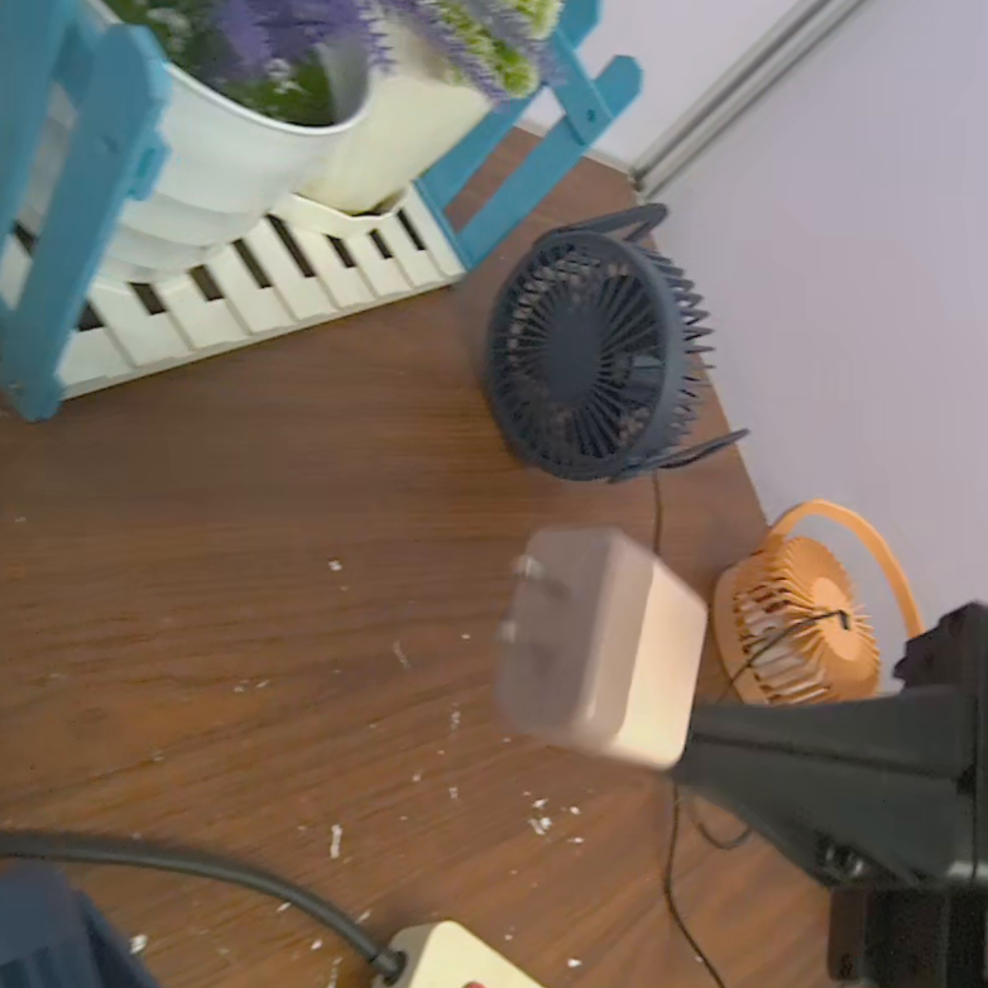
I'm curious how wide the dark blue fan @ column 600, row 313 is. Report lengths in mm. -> 140 millimeters
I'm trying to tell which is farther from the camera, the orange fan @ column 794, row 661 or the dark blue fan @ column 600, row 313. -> The orange fan
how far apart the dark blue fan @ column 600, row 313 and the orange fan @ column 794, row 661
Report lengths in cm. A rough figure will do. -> 26 centimeters
